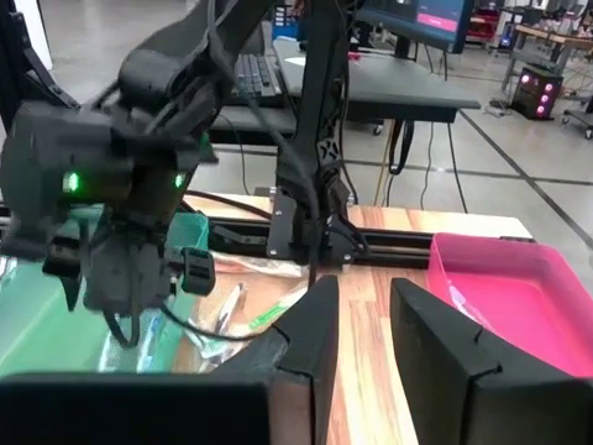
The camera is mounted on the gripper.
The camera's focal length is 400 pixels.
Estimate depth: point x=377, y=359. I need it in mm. about 456 millimeters
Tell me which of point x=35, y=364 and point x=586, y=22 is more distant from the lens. point x=586, y=22
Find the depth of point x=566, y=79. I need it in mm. about 4355 millimeters
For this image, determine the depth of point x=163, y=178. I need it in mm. about 319 millimeters
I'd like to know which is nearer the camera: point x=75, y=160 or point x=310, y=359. point x=310, y=359
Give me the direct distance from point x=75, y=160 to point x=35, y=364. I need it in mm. about 270 millimeters
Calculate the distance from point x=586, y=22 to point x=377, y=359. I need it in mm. about 4880 millimeters
